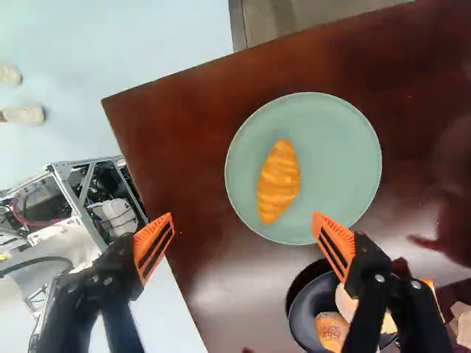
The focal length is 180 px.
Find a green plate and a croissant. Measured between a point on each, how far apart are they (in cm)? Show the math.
Green plate: pixel (342, 159), depth: about 29.3 cm
Croissant: pixel (279, 182), depth: about 27.0 cm
Difference in the image plane: about 11.7 cm
Depth difference = 29.3 - 27.0 = 2.3 cm
Total distance = sqrt(difference in the image plane^2 + depth difference^2) = sqrt(11.7^2 + 2.3^2) = 11.9 cm
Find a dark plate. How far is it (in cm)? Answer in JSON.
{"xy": [303, 323], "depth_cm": 38.2}
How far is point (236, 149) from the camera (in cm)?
29.4
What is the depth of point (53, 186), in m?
0.643
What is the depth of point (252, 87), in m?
0.283
